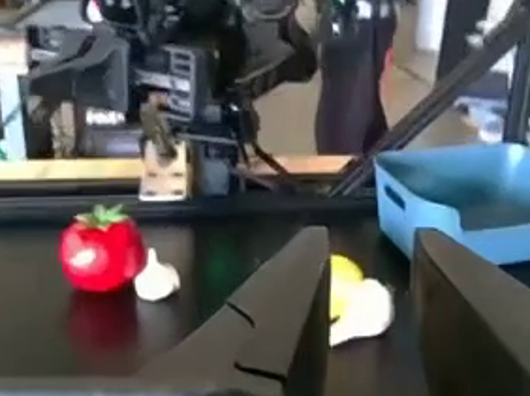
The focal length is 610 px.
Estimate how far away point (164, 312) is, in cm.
49.3
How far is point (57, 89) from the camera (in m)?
0.45
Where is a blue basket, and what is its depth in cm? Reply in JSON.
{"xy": [495, 194], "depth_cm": 69.5}
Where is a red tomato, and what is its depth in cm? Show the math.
Location: (102, 250)
Edge pixels: (82, 214), (119, 288)
Size in pixels = √((119 - 82)² + (288 - 214)²) = 83 px
True size ≈ 6.9 cm
Depth = focal length · true size / size in pixels = 610 · 6.9 / 83 = 50.7 cm
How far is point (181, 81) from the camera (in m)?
0.47
